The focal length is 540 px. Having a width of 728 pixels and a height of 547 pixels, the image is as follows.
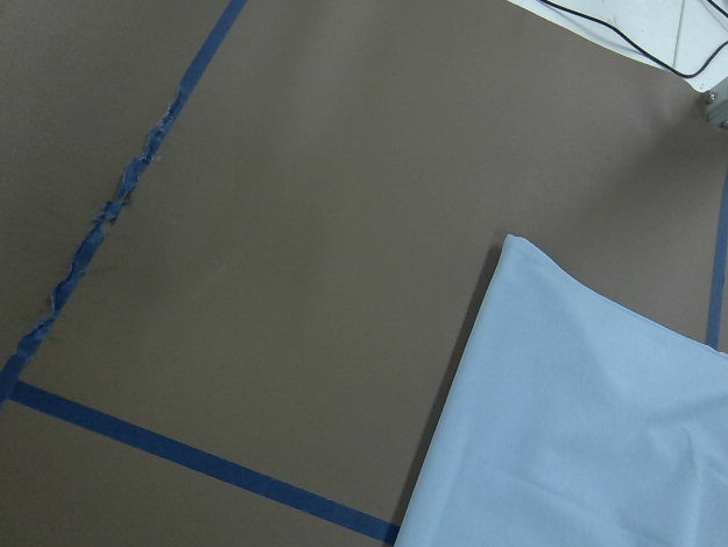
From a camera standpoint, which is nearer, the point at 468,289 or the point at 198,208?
the point at 198,208

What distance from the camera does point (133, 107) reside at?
0.338 m

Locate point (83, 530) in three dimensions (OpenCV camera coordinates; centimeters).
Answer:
(-13.7, 12.5, 26.2)

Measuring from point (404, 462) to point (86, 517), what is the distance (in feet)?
0.542

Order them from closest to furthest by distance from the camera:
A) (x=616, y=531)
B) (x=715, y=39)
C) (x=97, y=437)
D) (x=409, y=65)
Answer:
(x=97, y=437) < (x=616, y=531) < (x=409, y=65) < (x=715, y=39)

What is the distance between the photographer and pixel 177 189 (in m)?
0.328

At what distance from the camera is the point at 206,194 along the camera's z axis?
33.1 cm

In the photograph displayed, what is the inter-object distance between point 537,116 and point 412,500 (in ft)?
0.940

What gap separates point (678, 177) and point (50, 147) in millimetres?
440

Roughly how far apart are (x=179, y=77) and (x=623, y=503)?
0.384m

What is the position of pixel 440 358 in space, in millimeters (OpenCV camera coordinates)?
(47, 52, 331)

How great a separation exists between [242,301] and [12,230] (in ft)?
0.433

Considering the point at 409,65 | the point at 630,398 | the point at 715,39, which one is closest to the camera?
the point at 630,398

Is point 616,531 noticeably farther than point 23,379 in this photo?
Yes

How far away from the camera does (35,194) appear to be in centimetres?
30.8

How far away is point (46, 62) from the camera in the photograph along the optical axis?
0.335 meters

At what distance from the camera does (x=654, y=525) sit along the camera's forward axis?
1.063 feet

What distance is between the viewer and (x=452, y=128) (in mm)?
387

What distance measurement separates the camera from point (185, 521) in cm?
27.3

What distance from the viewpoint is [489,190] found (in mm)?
377

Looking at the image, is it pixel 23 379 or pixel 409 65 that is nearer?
pixel 23 379

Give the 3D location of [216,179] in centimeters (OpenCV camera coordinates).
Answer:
(-9.1, -5.8, 33.6)

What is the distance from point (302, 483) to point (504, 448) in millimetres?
120
